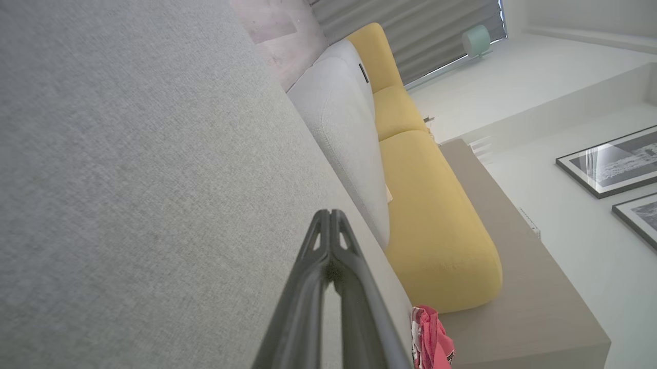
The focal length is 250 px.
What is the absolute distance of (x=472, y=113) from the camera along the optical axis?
2078 mm

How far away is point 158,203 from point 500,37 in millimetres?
4239

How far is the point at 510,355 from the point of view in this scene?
76.6 cm

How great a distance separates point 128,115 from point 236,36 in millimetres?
226

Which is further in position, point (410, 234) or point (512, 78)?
point (512, 78)

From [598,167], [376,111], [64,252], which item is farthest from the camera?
[376,111]

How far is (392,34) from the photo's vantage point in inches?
126.87

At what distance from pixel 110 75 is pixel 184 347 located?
17.0cm

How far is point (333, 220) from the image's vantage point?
9.5 cm

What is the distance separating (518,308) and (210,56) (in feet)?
3.738

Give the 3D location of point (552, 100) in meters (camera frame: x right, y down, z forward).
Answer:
(1.585, -0.673, 1.703)

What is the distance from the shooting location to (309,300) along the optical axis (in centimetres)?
6.5

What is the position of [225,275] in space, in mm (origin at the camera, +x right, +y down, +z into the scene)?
(-73, 57, 176)

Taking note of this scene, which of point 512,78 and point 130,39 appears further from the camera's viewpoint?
point 512,78

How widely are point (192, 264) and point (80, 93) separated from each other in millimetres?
115

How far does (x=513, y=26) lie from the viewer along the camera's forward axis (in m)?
2.921

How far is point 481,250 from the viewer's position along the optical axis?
82.5cm

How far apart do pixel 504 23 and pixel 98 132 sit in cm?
414.0

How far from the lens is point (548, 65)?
82.79 inches

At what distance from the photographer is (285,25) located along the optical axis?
6.024ft

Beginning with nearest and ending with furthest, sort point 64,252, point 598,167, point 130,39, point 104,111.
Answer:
point 64,252 < point 104,111 < point 130,39 < point 598,167

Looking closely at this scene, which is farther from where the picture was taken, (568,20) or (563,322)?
(568,20)

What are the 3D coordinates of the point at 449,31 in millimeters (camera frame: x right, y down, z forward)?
(1541, -2089, 3118)
